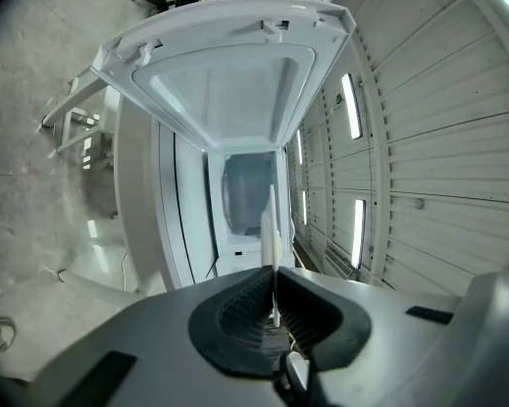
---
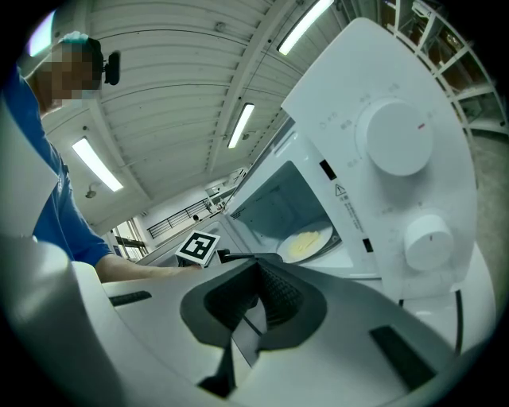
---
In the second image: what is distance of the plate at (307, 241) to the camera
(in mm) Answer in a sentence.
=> Looking through the camera, the plate at (307, 241) is about 256 millimeters away.
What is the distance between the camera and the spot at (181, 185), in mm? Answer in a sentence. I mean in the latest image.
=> The spot at (181, 185) lies at roughly 3075 millimeters from the camera.
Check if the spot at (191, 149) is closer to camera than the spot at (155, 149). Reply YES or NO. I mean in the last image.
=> NO.
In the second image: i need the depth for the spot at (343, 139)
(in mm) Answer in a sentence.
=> Looking through the camera, the spot at (343, 139) is about 64 millimeters away.
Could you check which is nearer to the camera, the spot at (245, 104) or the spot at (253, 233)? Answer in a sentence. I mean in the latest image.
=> The spot at (245, 104) and the spot at (253, 233) differ in depth, and the closer of them is the spot at (253, 233).
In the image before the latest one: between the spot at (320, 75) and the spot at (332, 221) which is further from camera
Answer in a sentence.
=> Seen from the camera, of the spot at (320, 75) and the spot at (332, 221) the further one is the spot at (332, 221).
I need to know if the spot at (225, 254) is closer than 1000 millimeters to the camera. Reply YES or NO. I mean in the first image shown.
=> YES.
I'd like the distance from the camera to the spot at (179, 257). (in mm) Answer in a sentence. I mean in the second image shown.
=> The spot at (179, 257) appears at a camera distance of 180 millimeters.
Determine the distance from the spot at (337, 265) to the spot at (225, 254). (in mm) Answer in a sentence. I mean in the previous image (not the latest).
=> A straight line from the spot at (337, 265) to the spot at (225, 254) would be 3357 millimeters long.
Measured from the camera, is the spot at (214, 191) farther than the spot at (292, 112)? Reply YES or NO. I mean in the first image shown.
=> YES.
